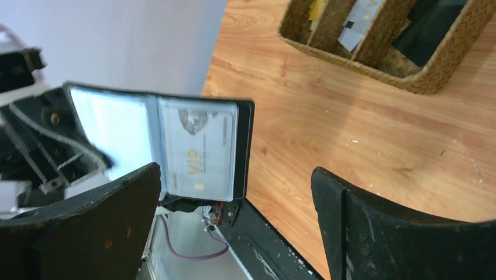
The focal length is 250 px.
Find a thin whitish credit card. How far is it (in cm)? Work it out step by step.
Location: (200, 122)
Endpoints: (165, 148), (235, 152)
Size in the image = sqrt((235 - 165)^2 + (152 - 148)^2) = 70 px
Actual size ≈ 5.8 cm
Distance = focal length * actual size / size in the image = 250 * 5.8 / 70 = 20.7 cm
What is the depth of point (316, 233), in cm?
40.2
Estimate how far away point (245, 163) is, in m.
0.219
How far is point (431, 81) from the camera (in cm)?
26.3
